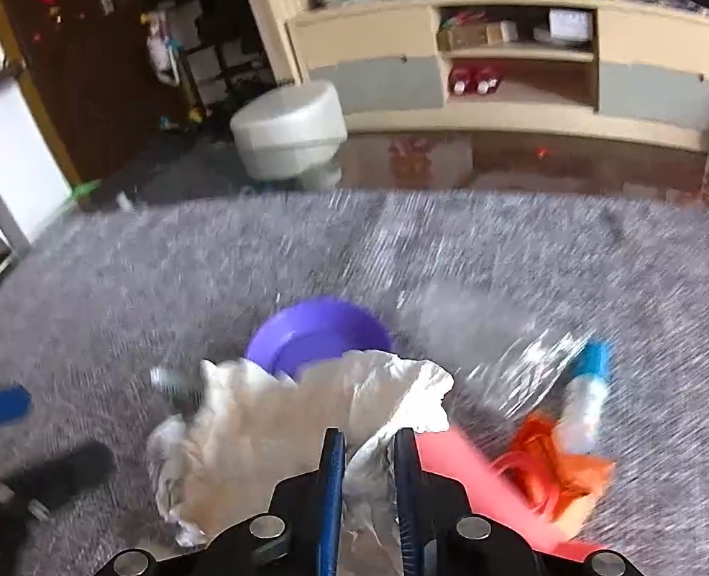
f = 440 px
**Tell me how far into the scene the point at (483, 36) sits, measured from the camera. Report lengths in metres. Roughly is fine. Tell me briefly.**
1.24 meters or so.

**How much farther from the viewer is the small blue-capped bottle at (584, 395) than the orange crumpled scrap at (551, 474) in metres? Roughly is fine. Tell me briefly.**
The small blue-capped bottle at (584, 395) is 0.03 meters farther back.

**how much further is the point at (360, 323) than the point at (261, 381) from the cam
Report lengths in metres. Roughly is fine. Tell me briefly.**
by 0.08 meters

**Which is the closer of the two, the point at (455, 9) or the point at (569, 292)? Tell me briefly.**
That's the point at (569, 292).

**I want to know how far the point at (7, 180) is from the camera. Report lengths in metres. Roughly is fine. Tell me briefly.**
The point at (7, 180) sits about 1.29 meters away.

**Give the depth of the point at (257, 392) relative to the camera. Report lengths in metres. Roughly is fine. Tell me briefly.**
It's about 0.15 meters away.

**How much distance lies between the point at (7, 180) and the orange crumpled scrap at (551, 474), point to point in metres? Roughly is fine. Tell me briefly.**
Straight line: 1.89 meters.

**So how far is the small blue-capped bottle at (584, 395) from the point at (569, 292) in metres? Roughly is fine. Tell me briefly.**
Straight line: 0.08 meters.

